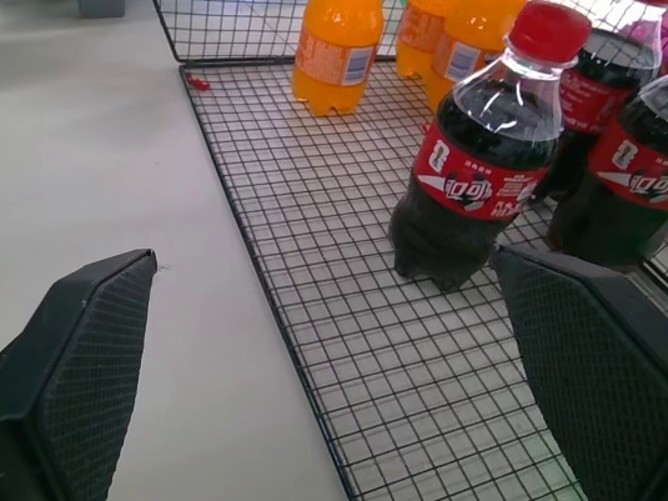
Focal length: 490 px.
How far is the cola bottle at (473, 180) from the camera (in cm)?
25.2
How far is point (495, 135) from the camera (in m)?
0.24
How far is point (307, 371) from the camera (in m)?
0.25
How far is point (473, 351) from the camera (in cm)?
27.3
